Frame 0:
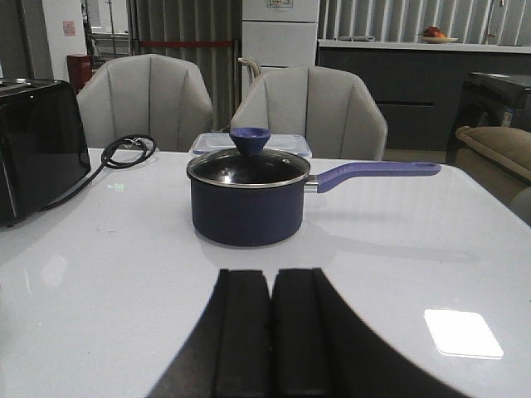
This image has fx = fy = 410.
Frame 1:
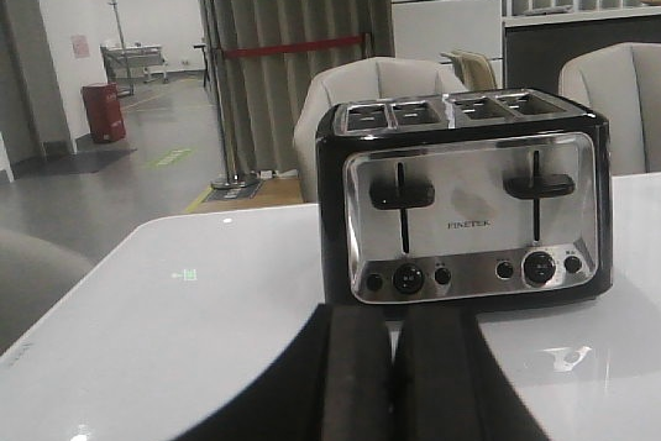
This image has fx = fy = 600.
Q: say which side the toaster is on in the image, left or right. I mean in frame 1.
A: right
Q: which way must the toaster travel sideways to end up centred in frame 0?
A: right
